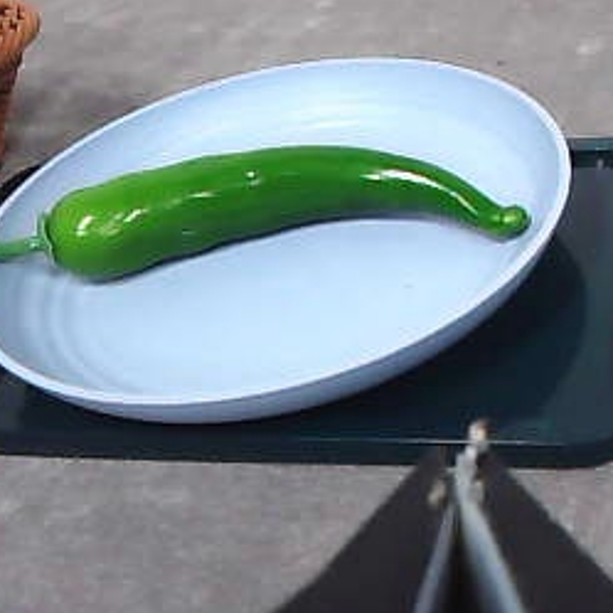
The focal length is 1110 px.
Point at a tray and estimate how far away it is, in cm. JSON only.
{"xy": [567, 368], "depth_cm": 31.7}
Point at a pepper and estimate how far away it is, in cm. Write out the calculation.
Position in the image: (139, 220)
Endpoints: (37, 229), (468, 184)
Apparent span = √((468 − 37)² + (229 − 184)²) = 433 px
True span ≈ 14.2 cm
Distance from the camera = focal length × true span / apparent span = 1110 × 14.2 / 433 = 36.4 cm
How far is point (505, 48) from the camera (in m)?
0.503
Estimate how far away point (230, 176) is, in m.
0.374
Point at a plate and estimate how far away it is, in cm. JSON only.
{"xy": [299, 318], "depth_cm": 34.9}
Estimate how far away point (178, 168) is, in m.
0.377
